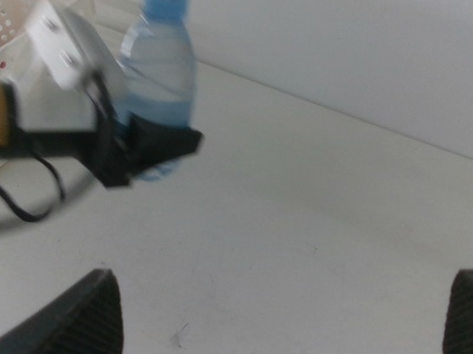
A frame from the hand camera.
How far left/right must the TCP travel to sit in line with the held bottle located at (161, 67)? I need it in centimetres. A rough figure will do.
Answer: left by 8 centimetres
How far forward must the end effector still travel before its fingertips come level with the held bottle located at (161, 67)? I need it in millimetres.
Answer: 283 millimetres
